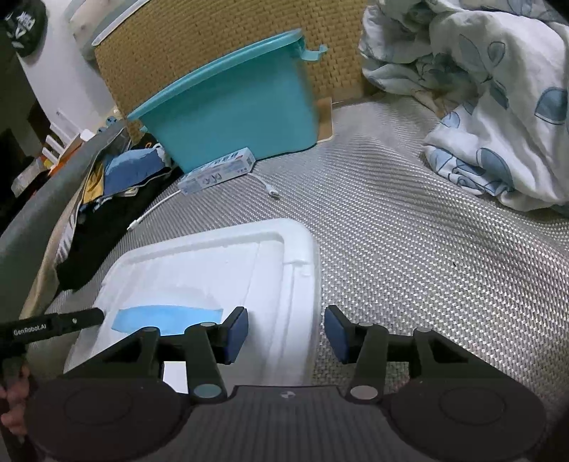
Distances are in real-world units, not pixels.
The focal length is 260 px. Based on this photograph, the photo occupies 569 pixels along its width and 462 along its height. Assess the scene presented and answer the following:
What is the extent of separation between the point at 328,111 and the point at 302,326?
380 millimetres

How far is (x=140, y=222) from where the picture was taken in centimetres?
38.8

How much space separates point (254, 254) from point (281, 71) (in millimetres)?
212

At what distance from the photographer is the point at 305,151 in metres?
0.33

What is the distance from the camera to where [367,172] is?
24.8 cm

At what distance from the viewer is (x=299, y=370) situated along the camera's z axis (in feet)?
0.43

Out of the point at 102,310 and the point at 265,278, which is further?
the point at 102,310

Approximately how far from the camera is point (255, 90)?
270 millimetres

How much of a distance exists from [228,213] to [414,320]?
22.4 centimetres

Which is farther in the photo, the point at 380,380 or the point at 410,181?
the point at 410,181

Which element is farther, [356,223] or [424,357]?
[356,223]

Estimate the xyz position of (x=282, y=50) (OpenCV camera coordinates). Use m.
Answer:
(-0.003, -0.223, 0.231)

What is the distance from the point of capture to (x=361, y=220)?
0.682ft

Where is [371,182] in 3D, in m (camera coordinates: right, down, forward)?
(0.082, -0.067, 0.236)

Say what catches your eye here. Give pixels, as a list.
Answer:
- floral quilt [480,89]

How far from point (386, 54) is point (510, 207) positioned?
28.4 cm

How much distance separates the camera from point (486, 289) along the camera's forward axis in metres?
0.13

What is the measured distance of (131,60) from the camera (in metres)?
0.43
